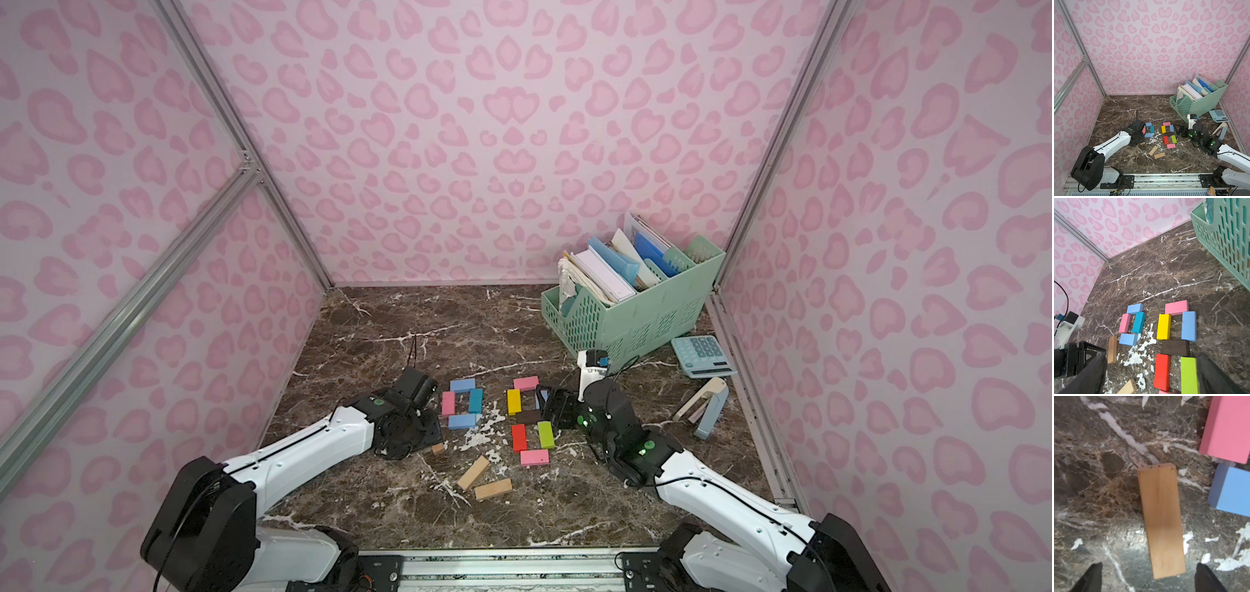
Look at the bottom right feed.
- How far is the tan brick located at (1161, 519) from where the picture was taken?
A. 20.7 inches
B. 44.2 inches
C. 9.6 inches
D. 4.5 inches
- D
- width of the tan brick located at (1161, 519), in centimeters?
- 2.5 centimeters
